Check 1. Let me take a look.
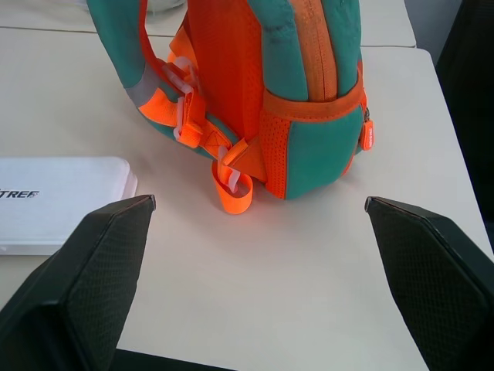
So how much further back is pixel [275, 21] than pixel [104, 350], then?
It's 82 millimeters deeper.
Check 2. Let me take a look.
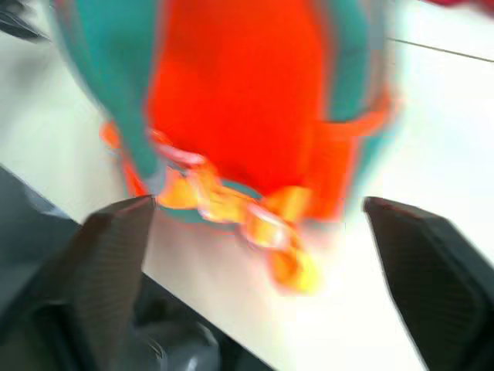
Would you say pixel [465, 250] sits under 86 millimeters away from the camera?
Yes.
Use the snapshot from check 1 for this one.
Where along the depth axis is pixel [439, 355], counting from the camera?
Close to 66 millimeters.
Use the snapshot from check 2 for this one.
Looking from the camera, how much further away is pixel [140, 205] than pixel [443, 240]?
About 29 millimeters.
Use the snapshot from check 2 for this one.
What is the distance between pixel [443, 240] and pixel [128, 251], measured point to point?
My estimate is 76 millimeters.
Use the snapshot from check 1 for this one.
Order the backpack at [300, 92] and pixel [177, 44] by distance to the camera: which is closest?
the backpack at [300, 92]
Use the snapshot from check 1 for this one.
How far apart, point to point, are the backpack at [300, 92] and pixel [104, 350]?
~150 millimeters
